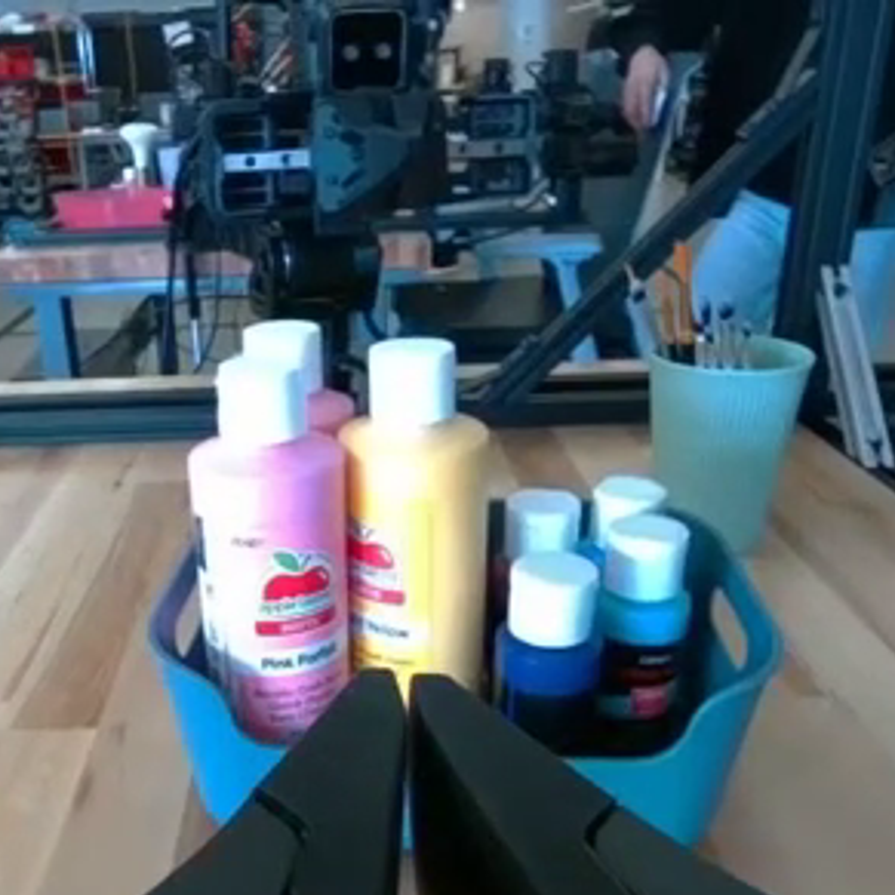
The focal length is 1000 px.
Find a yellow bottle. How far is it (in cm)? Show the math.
Location: (416, 447)
Opposite edges: (349, 515), (487, 515)
Apparent size = 487 - 349 = 138 px
Physical size: about 4.6 cm
Depth = focal length * physical size / apparent size = 1000 * 4.6 / 138 = 33.3 cm
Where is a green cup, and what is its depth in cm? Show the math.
Location: (724, 410)
Opposite edges: (653, 414), (783, 453)
Apparent size = sqrt((783 - 653)^2 + (453 - 414)^2) = 136 px
Physical size: about 6.8 cm
Depth = focal length * physical size / apparent size = 1000 * 6.8 / 136 = 50.0 cm
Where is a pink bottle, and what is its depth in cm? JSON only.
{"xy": [266, 472], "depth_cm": 29.5}
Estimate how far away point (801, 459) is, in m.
0.560
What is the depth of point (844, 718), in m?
0.358
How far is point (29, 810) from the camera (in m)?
0.350
